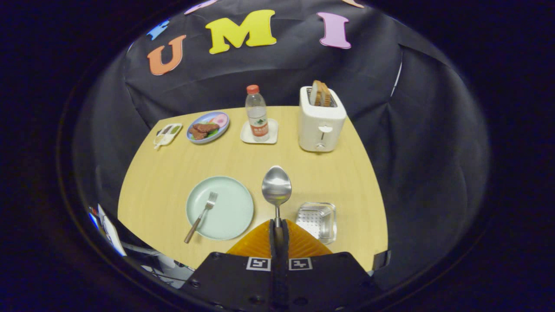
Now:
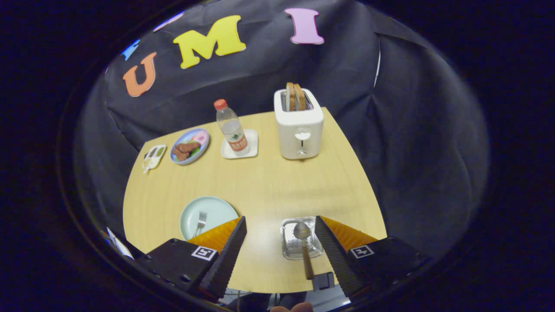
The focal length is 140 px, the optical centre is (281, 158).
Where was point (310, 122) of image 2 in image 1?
[333, 118]
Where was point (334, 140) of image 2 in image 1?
[350, 139]
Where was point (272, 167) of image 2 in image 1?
[290, 156]
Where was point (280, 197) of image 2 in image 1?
[294, 185]
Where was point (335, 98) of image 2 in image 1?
[353, 102]
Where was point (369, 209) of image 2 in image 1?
[374, 206]
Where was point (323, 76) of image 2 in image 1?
[345, 79]
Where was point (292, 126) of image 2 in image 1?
[317, 119]
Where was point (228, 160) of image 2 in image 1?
[247, 144]
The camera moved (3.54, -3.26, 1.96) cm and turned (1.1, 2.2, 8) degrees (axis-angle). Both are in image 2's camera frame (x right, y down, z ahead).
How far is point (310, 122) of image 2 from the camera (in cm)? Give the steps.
Match in image 1: (333, 118)
Lens distortion: too large to triangulate
Depth ≈ 30.4 cm
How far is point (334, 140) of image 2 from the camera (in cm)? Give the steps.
Match in image 1: (350, 139)
Lens distortion: too large to triangulate
Depth ≈ 47.2 cm
